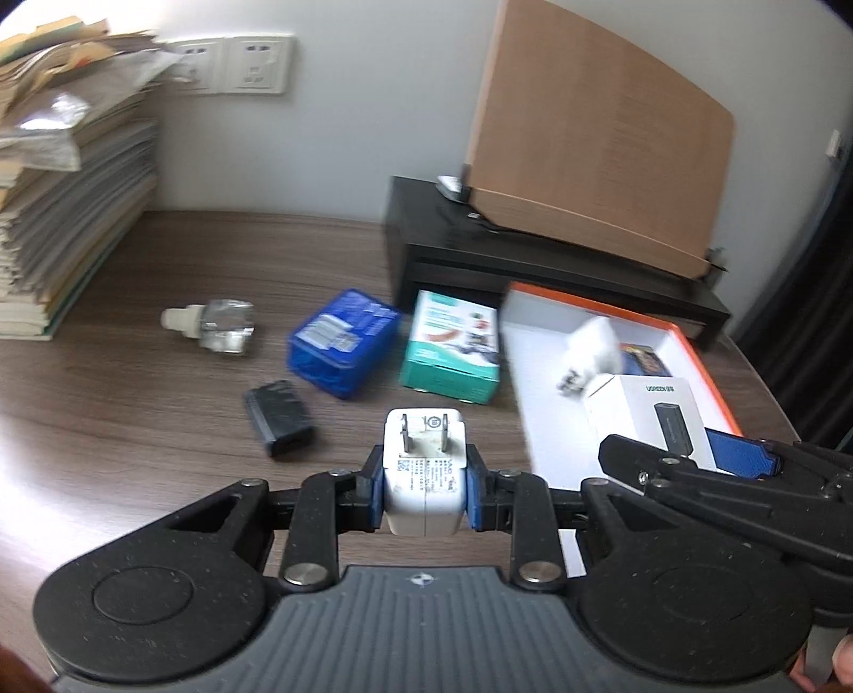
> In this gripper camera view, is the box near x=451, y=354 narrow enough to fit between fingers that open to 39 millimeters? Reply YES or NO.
NO.
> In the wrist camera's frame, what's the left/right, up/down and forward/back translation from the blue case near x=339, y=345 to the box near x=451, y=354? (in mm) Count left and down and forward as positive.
[-84, 7, 23]
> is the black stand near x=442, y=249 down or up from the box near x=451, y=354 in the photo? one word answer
up
